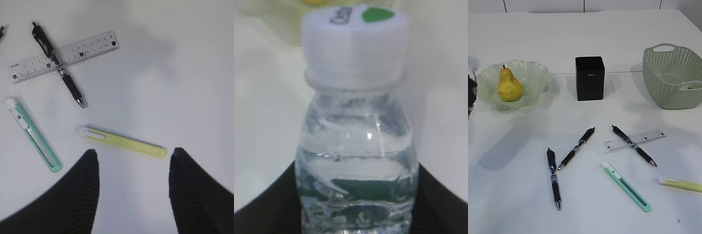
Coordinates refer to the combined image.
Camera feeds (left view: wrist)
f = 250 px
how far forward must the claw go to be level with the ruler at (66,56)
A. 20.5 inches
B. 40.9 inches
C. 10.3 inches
C.
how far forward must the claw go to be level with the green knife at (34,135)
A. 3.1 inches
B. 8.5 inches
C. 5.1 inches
B.
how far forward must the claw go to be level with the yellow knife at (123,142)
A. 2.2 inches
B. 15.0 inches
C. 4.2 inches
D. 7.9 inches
D.
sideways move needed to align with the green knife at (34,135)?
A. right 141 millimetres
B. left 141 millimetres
B.
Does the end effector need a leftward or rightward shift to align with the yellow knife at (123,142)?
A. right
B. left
B.
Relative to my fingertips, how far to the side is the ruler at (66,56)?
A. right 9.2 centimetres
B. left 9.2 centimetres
B.
